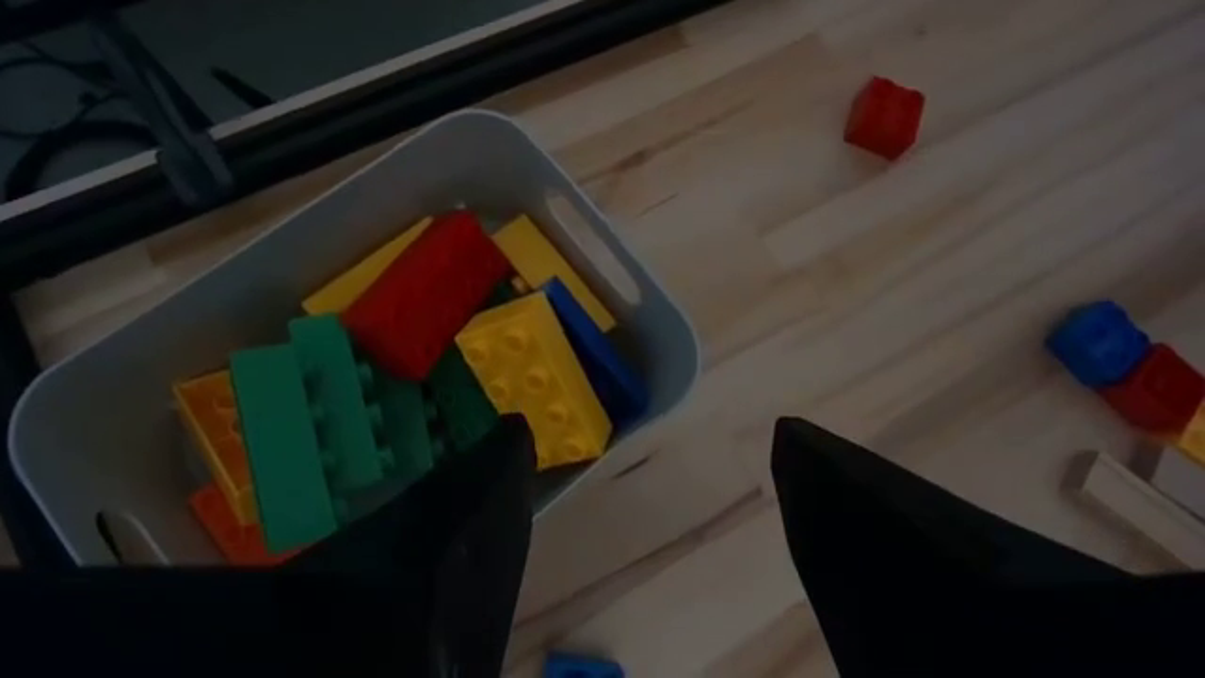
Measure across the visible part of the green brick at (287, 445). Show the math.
Actual size ≈ 2.0 cm
Edges: (249, 454), (315, 439)
Size in the image = √((315 − 249)² + (454 − 439)²) = 68 px
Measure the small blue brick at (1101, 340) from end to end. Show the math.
Actual size ≈ 3.8 cm
Edges: (1071, 369), (1127, 317)
Size in the image = √((1127 − 1071)² + (369 − 317)²) = 76 px
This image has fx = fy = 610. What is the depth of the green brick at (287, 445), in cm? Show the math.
Depth = focal length × actual size / size in the image = 610 × 2.0 / 68 = 17.9 cm
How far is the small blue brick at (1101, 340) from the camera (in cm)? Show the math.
Depth = focal length × actual size / size in the image = 610 × 3.8 / 76 = 30.5 cm
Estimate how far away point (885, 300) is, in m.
0.321
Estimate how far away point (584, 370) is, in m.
0.238
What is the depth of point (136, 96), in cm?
25.5
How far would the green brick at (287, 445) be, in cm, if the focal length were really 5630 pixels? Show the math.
Depth = focal length × actual size / size in the image = 5630 × 2.0 / 68 = 165.6 cm
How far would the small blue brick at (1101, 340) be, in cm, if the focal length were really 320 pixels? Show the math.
Depth = focal length × actual size / size in the image = 320 × 3.8 / 76 = 16.0 cm
